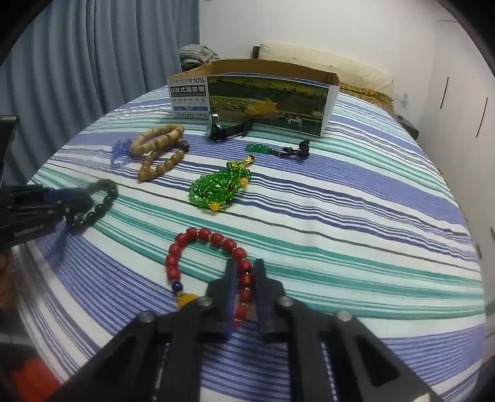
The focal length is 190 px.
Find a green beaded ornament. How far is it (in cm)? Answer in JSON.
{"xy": [213, 191], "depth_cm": 16.3}
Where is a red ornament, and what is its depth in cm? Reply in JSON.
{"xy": [229, 245], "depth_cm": 13.2}
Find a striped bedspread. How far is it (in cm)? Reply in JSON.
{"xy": [359, 226], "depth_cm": 14.6}
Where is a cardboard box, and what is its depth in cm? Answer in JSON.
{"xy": [291, 96], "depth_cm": 22.4}
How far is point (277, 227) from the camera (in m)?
0.15
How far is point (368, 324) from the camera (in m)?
0.09
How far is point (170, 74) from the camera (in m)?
1.40
